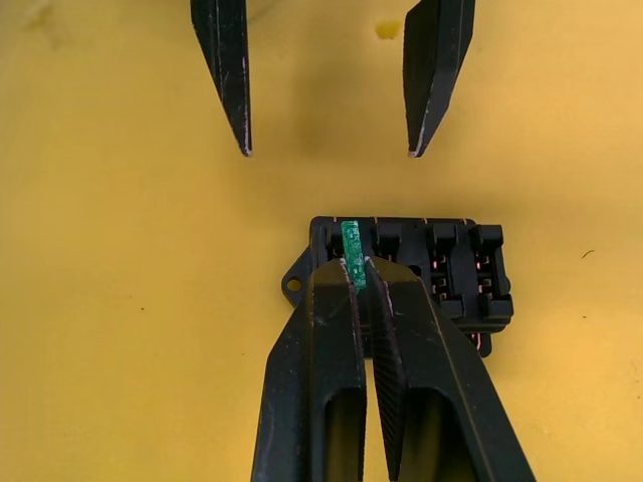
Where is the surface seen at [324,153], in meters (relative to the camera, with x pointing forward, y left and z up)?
(0.164, -0.002, 0.036)

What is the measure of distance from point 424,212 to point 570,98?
0.321 ft

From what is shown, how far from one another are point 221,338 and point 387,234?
0.223ft

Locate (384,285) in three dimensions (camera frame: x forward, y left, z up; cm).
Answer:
(7.8, -1.3, -0.9)

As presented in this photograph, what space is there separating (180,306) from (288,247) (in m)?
0.04

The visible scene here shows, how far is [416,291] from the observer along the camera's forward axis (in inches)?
2.96

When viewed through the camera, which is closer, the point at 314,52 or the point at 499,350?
the point at 499,350

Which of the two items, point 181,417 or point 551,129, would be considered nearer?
point 181,417

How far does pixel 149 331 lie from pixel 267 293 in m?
0.04

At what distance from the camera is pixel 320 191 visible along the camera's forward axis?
158mm

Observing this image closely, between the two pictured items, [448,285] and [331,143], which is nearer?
[448,285]

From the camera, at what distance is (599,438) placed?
5.38 inches

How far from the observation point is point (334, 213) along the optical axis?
0.511 ft

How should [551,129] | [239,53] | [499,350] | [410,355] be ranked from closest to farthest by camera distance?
[410,355]
[239,53]
[499,350]
[551,129]

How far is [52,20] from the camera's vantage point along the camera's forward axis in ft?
0.57

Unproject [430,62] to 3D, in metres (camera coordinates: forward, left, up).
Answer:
(0.125, -0.036, 0.057)

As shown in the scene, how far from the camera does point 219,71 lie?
0.393 ft

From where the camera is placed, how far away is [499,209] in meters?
0.16

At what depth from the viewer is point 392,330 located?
0.07 metres

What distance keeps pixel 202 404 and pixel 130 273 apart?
53mm

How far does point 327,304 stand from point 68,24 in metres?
0.19

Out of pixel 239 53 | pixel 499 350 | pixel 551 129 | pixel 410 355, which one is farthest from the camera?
pixel 551 129

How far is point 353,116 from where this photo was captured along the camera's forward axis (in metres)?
0.17
